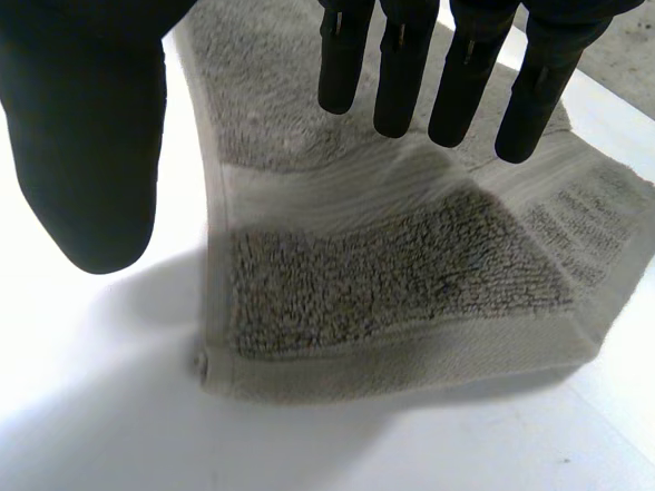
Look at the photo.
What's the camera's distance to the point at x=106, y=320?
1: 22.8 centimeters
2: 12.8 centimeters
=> 2
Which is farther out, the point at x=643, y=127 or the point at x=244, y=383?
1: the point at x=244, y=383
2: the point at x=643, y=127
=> 2
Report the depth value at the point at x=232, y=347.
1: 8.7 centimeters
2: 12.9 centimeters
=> 2
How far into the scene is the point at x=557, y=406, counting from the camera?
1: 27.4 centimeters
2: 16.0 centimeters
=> 2
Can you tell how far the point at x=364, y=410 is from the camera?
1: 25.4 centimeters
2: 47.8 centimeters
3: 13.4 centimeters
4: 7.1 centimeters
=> 3
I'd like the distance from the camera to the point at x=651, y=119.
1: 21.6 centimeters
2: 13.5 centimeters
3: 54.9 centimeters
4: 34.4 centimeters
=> 3
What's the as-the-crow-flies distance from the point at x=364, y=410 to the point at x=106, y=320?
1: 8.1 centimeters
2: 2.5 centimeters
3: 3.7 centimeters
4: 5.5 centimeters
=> 1
